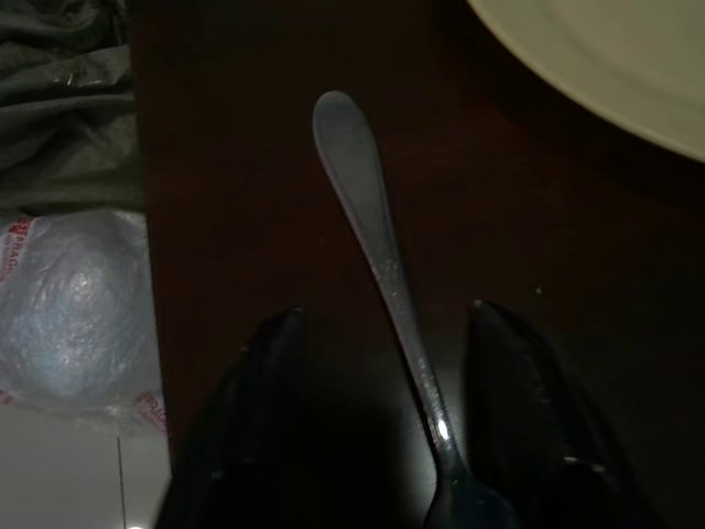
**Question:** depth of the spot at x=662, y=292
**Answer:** 11.5 centimeters

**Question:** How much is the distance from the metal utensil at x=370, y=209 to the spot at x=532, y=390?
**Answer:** 6.3 centimeters

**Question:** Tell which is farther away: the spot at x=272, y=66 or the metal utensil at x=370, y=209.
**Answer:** The spot at x=272, y=66

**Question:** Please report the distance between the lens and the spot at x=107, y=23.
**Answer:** 56.4 centimeters

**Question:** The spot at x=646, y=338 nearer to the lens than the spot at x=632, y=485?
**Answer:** No

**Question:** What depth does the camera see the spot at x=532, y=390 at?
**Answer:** 7.6 centimeters

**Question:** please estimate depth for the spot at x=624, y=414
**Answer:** 10.9 centimeters

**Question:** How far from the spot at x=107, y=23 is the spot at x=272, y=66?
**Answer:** 55.9 centimeters

